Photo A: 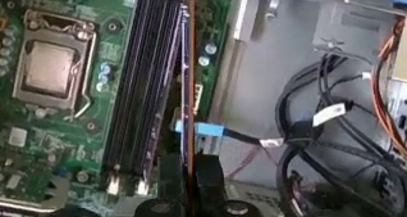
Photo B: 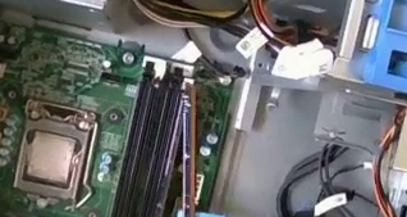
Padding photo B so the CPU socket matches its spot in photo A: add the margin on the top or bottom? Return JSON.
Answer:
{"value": "bottom"}
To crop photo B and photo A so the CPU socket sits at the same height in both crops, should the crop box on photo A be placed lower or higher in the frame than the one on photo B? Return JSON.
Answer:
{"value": "higher"}
